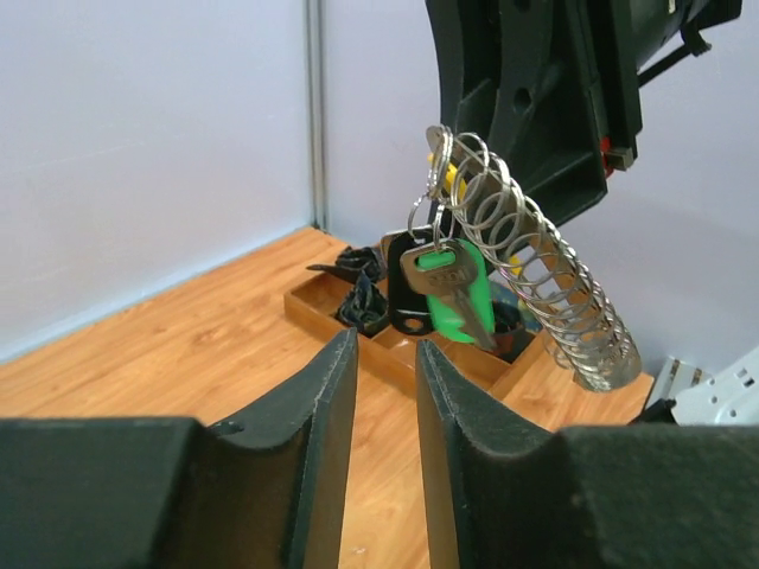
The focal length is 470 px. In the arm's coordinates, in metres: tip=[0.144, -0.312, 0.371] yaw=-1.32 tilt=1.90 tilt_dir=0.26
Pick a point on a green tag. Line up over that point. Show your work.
Green tag: at (479, 285)
Going straight down, the gripper lands: below the image
Error right in the image ≈ 0.030 m
Error up in the image ≈ 0.013 m
Image right, in the arm's axes = (cos(yaw), sin(yaw)) = (cos(-1.32), sin(-1.32)) = (0.248, -0.969)
Image up, in the arm's axes = (-sin(yaw), cos(yaw)) = (0.969, 0.248)
Move = error right × image right + error up × image up = 0.030 × (0.248, -0.969) + 0.013 × (0.969, 0.248) = (0.020, -0.026) m
Target = tip + move = (0.144, -0.312) + (0.020, -0.026) = (0.164, -0.338) m
Length of the move = √(0.020² + (-0.026)²) = 0.033 m
Lined up before the move (within 0.02 m)? 0.033 ≥ 0.02, so no
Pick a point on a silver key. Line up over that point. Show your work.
Silver key: at (441, 286)
Going straight down, the gripper lands: below the image
Error right in the image ≈ 0.018 m
Error up in the image ≈ 0.014 m
Image right, in the arm's axes = (cos(yaw), sin(yaw)) = (cos(-1.32), sin(-1.32)) = (0.248, -0.969)
Image up, in the arm's axes = (-sin(yaw), cos(yaw)) = (0.969, 0.248)
Move = error right × image right + error up × image up = 0.018 × (0.248, -0.969) + 0.014 × (0.969, 0.248) = (0.018, -0.014) m
Target = tip + move = (0.144, -0.312) + (0.018, -0.014) = (0.162, -0.326) m
Length of the move = √(0.018² + (-0.014)²) = 0.023 m
Lined up before the move (within 0.02 m)? 0.023 ≥ 0.02, so no
